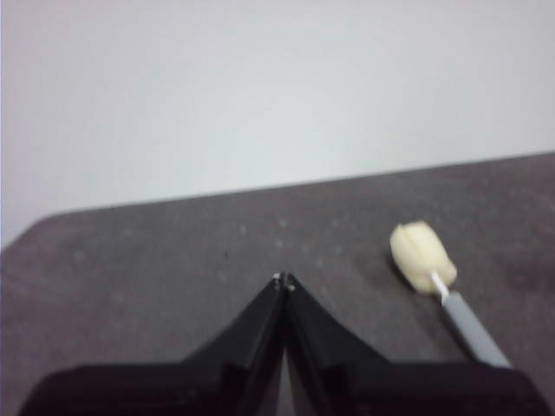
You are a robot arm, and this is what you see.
is the surface at (346, 158) more distant from the lens than the surface at (179, 66)
(A) No
(B) Yes
B

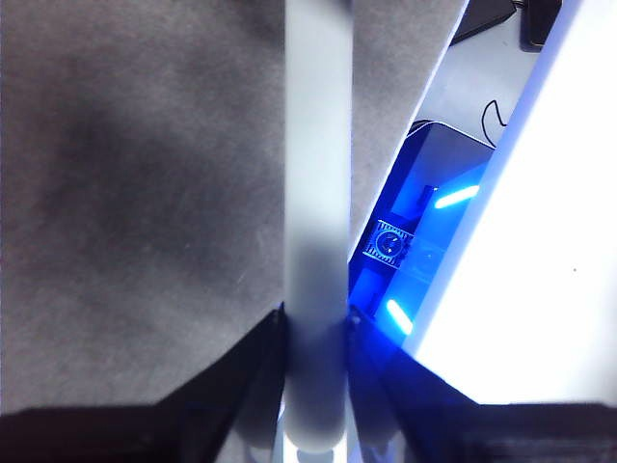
is the surface at (59, 196) more distant from the lens than the surface at (496, 95)
(A) No
(B) Yes
A

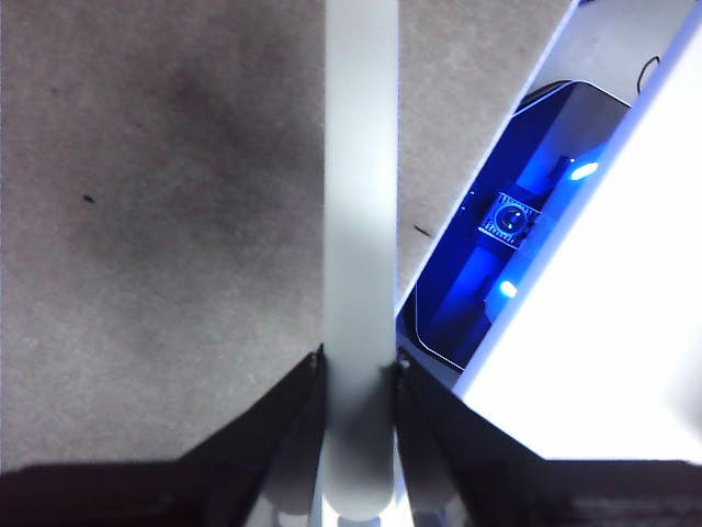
is the surface at (128, 347) more distant from the lens than the surface at (326, 31)
(A) Yes
(B) No
A

